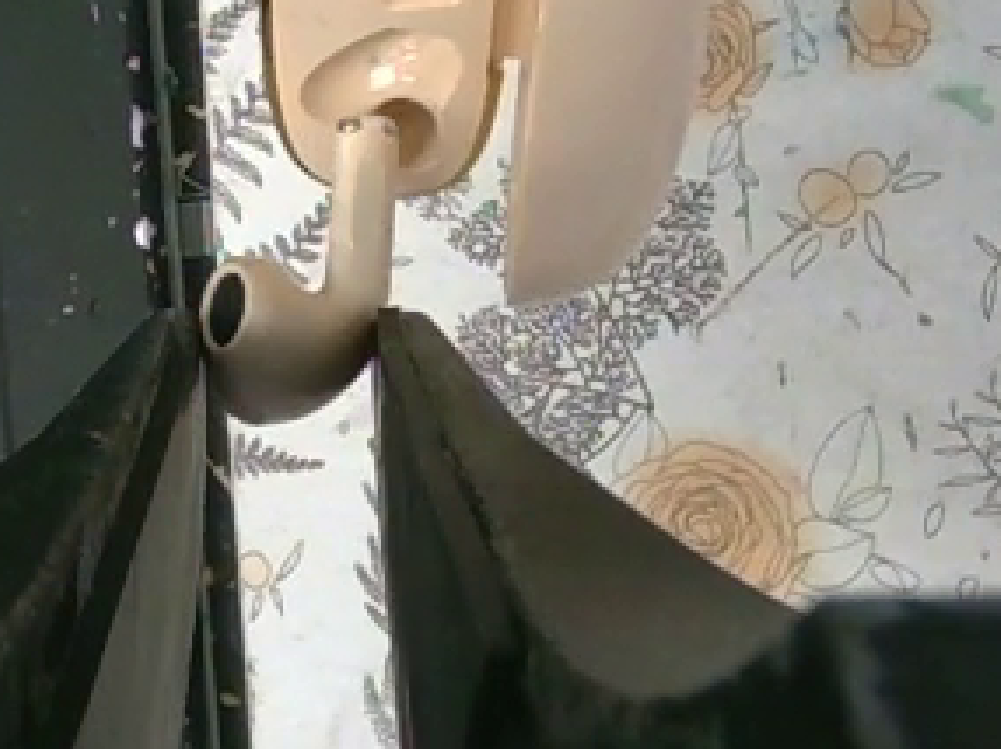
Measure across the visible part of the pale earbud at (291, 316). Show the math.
Real span ~ 2.7 cm
Edges: (223, 397), (394, 198)
Apparent span = sqrt((394 - 223)**2 + (397 - 198)**2) = 262 px
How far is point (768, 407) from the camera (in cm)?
32.8
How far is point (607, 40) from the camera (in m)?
0.124
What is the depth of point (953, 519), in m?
0.317
